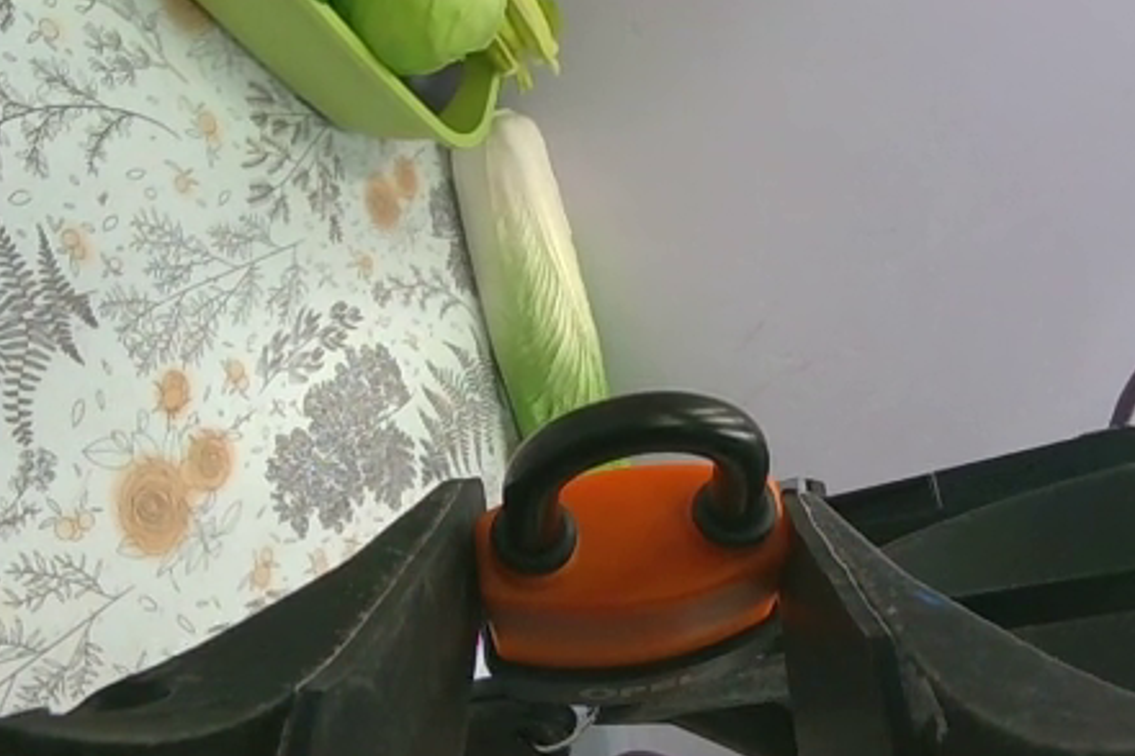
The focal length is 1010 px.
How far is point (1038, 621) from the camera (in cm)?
20.6
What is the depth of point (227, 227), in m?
0.53
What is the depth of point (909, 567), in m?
0.21
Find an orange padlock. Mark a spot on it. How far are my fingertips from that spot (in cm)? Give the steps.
Where the fingertips would meet: at (632, 509), depth ~ 14.9 cm
Orange padlock: at (618, 572), depth ~ 12.7 cm
Forward = object depth - fingertip depth = 12.7 - 14.9 = -2.2 cm
Right of the fingertips ~ -0.1 cm
Down from the fingertips ~ 0.5 cm
Distance = sqrt(forward**2 + right**2 + down**2) = sqrt((-2.2)**2 + (-0.1)**2 + 0.5**2) = 2.3 cm
